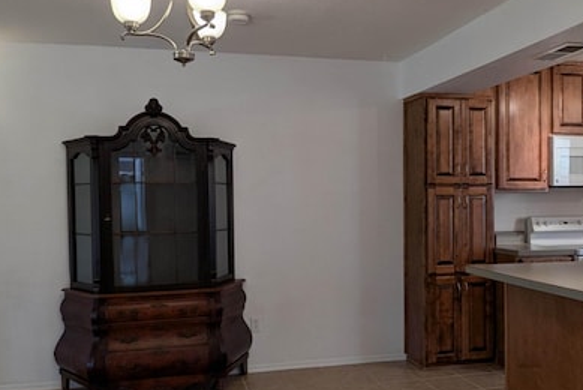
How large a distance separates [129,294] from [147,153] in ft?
2.96

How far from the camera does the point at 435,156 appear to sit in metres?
3.91

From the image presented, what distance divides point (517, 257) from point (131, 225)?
9.22 ft

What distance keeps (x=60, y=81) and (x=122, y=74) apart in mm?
417

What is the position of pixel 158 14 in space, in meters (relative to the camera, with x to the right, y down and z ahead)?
(-0.77, -1.04, 2.95)

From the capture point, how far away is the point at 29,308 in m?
3.38

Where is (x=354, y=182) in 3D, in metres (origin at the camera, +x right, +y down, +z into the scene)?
(0.48, -0.10, 4.06)

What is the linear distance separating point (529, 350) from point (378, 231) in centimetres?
149

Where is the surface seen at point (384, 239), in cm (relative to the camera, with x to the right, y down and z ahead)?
(71, 35, 413)

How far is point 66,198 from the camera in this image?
344 centimetres

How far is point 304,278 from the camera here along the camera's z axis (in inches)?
155

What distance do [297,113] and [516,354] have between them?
7.02 ft

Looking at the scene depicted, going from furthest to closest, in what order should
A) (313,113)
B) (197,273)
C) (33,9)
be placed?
(313,113) → (197,273) → (33,9)

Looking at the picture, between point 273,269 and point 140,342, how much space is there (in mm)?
1135

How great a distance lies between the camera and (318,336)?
3966 millimetres

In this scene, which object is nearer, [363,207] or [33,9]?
[33,9]

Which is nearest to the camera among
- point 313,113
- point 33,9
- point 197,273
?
point 33,9

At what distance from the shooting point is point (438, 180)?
3916 mm

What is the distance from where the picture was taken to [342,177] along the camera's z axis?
13.2 feet

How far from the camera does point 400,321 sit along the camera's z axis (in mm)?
4167

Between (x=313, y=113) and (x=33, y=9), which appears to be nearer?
(x=33, y=9)

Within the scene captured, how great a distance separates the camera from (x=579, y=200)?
4.85 m

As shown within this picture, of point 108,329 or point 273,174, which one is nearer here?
point 108,329
